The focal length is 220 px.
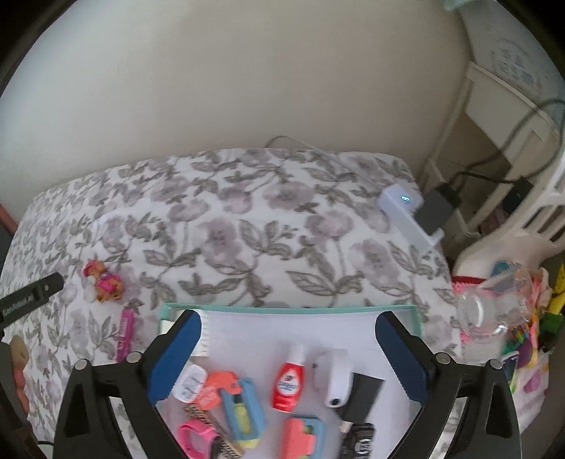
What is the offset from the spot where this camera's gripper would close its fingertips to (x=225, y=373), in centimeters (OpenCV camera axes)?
(-6.3, 8.8, 5.7)

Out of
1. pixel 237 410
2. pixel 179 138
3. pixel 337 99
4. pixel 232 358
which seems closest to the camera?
pixel 237 410

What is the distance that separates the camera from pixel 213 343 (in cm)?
22.1

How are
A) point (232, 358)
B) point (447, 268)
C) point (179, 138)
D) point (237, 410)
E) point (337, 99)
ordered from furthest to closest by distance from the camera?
point (179, 138) → point (337, 99) → point (447, 268) → point (232, 358) → point (237, 410)

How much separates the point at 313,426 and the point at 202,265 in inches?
9.19

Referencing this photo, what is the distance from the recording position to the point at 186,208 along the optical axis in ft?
1.03

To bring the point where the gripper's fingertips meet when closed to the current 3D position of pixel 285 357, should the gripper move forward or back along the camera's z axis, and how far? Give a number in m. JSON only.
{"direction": "forward", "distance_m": 0.087}

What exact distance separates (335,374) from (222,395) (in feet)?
0.37

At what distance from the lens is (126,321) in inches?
8.56

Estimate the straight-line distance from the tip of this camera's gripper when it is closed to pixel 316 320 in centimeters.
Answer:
12.0

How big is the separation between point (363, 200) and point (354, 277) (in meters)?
0.14

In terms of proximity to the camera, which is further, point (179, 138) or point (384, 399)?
point (179, 138)

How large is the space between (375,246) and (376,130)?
27.0cm

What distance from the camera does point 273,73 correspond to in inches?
11.56

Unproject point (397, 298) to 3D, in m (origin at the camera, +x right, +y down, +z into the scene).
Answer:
(0.145, 0.065, 0.252)

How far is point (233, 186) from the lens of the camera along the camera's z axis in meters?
0.34

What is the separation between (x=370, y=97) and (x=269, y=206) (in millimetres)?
297

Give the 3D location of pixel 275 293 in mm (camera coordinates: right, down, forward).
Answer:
(-13, 54, 255)

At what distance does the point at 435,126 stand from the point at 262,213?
1.413 ft

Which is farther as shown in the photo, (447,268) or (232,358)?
(447,268)

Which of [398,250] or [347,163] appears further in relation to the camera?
[347,163]

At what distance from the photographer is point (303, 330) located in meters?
0.23

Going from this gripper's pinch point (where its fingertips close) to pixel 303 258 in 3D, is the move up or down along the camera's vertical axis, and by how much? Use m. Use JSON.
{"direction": "up", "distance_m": 0.024}

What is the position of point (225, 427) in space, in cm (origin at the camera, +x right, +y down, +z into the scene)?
(-6.6, 19.4, 17.0)

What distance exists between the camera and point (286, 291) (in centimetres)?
25.6

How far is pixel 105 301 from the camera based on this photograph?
0.24m

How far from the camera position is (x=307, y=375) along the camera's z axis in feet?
0.68
